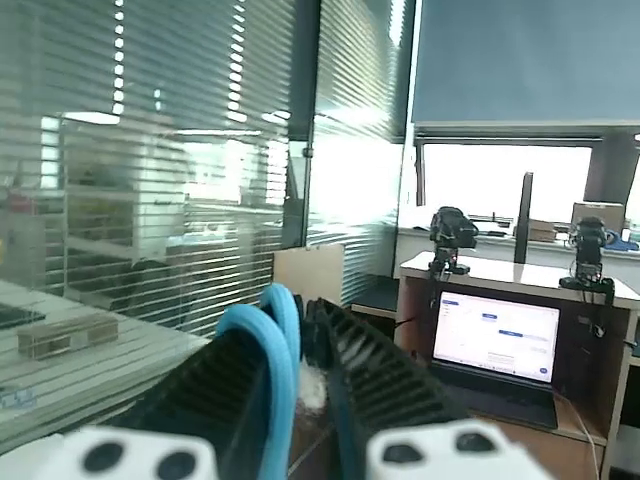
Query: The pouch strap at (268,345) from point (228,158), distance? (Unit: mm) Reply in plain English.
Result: Taking depth into account, the pouch strap at (268,345) and point (228,158) are 966 millimeters apart.
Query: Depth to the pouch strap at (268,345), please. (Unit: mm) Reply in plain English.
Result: Looking through the camera, the pouch strap at (268,345) is about 107 millimeters away.
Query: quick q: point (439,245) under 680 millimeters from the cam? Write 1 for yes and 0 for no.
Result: 0
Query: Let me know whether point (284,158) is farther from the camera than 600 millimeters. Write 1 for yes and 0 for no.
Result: 1
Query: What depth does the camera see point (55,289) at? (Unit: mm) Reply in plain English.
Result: The distance from the camera to point (55,289) is 706 millimeters.
